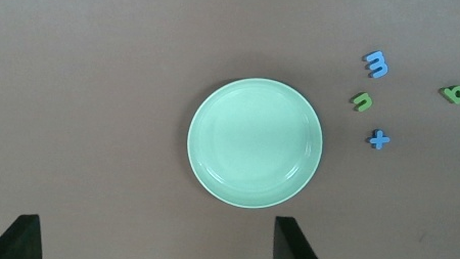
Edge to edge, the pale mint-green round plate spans 20 cm.
